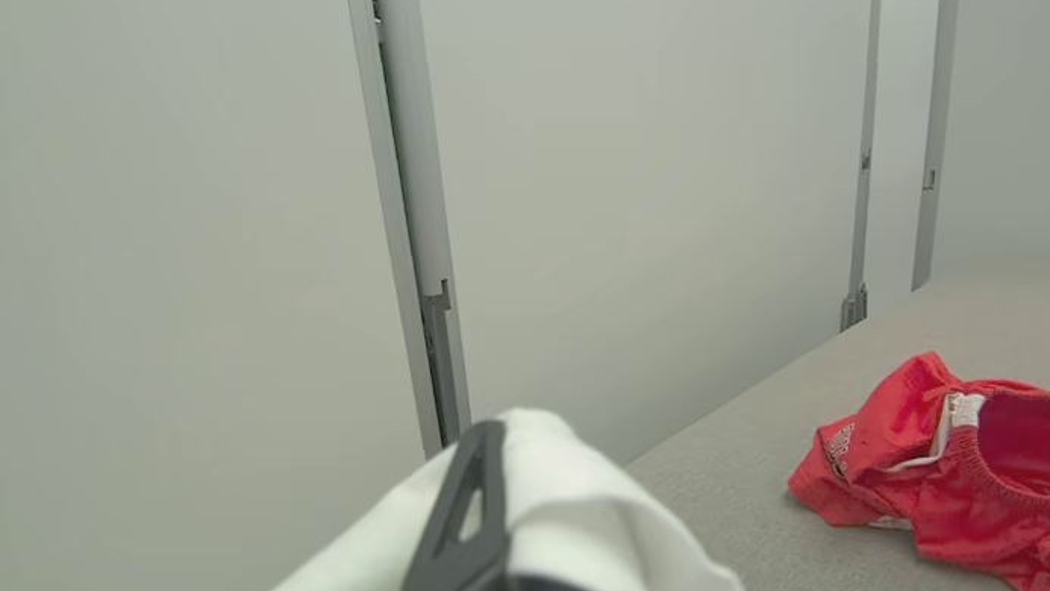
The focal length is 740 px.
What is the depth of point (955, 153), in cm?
126.3
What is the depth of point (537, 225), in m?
0.850
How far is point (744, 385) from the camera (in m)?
1.291
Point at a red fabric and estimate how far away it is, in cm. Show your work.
Location: (994, 509)
Endpoints: (955, 565), (1022, 383)
Size in pixels = √((1022 - 955)² + (565 - 383)²) = 194 px
Real size ≈ 12.8 cm
Distance = focal length × real size / size in pixels = 740 × 12.8 / 194 = 48.8 cm
